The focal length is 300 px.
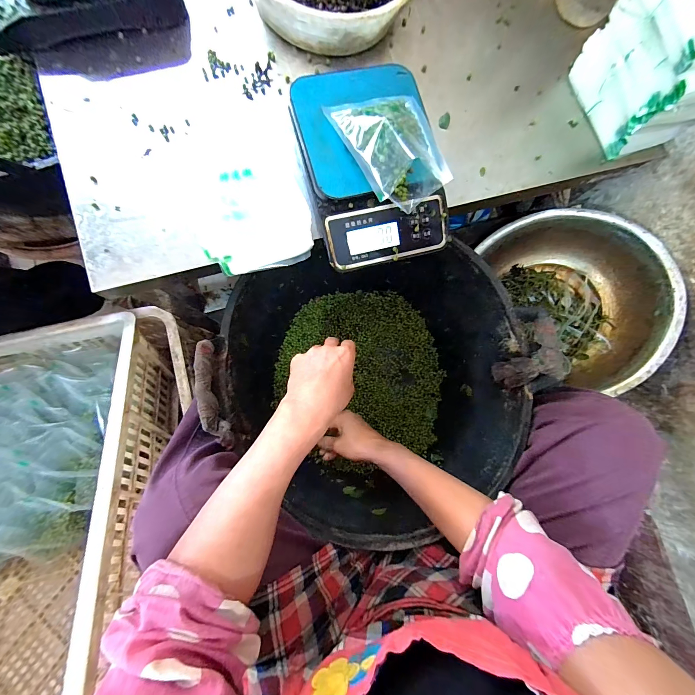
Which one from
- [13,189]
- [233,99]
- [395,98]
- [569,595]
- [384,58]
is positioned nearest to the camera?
[569,595]

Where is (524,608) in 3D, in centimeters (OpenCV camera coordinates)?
(14.4, 21.2, 24.5)

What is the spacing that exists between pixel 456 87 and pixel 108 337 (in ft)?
2.111

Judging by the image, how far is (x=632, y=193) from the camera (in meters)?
0.512

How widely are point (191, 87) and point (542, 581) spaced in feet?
2.084

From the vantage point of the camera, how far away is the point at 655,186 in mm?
480

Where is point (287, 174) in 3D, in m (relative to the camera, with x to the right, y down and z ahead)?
(-0.070, -0.203, 0.354)

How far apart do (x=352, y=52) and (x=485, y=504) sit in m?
0.584

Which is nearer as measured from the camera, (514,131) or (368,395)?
(514,131)

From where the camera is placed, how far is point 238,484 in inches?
10.45

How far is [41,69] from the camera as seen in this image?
354 millimetres

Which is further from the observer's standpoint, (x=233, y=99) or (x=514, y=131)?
(x=514, y=131)

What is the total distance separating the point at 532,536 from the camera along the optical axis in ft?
0.970

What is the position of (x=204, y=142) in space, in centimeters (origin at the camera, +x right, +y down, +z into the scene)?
(-17.0, -24.3, 35.8)

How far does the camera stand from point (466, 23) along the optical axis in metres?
0.433

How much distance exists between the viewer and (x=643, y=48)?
1.184 ft

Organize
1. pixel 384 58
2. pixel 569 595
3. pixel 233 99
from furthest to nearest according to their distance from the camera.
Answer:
1. pixel 384 58
2. pixel 233 99
3. pixel 569 595

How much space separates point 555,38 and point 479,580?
2.372 feet

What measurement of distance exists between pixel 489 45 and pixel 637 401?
69.1 cm

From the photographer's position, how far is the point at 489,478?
0.456 meters

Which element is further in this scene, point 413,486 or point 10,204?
point 10,204

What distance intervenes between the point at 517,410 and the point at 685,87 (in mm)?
423

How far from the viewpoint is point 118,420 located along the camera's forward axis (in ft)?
1.283
